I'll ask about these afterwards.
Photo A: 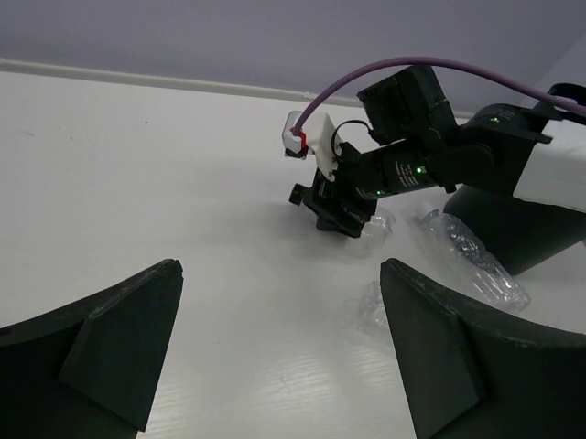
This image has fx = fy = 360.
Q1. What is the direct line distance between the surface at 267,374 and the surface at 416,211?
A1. approx. 15.0 in

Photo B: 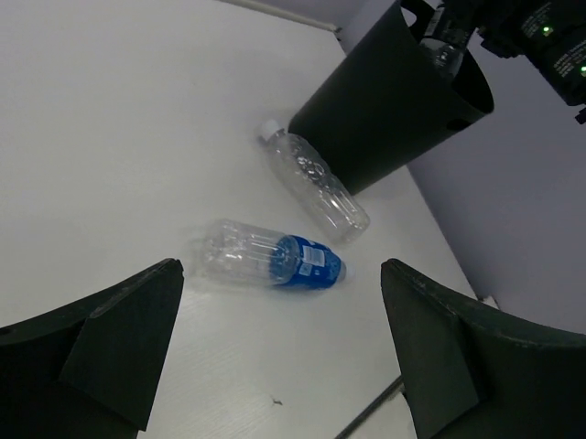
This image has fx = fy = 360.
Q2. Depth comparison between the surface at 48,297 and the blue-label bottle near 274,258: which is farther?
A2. the blue-label bottle near 274,258

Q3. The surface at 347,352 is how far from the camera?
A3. approx. 18.6 in

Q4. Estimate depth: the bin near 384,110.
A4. approx. 18.0 in

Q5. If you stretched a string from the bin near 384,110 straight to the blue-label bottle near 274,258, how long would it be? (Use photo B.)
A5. approx. 9.2 in

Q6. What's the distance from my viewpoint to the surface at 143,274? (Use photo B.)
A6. approx. 4.8 in

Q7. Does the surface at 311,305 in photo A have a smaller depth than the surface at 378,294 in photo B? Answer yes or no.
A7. yes

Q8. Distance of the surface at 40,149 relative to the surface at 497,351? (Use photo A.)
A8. approx. 23.1 in

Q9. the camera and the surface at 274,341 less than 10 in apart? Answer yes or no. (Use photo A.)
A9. no

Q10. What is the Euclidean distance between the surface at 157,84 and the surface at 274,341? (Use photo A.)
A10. approx. 19.8 in

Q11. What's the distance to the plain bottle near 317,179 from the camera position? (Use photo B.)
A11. approx. 20.0 in

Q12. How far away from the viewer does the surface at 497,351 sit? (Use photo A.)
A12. approx. 2.5 in

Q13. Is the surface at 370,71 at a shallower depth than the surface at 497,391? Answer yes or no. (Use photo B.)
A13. no

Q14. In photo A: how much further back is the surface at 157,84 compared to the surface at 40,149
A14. approx. 6.2 in

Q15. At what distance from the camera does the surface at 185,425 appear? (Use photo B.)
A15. approx. 12.8 in

